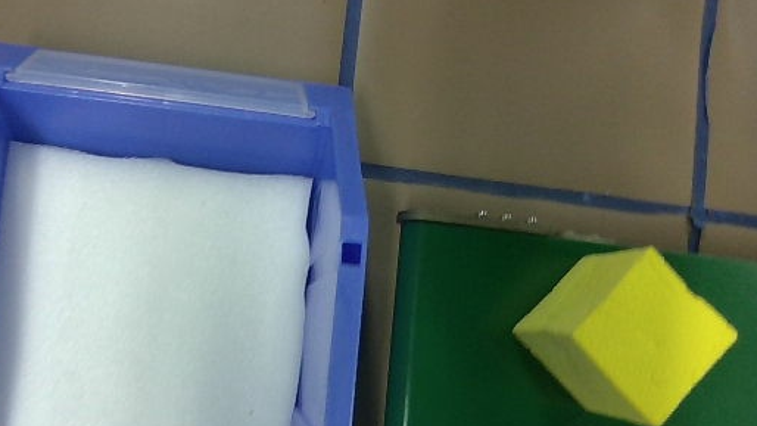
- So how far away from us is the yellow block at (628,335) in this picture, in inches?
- 12.1 inches
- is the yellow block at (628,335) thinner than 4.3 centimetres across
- Nope
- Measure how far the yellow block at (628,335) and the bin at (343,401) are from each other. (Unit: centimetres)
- 13.4 centimetres
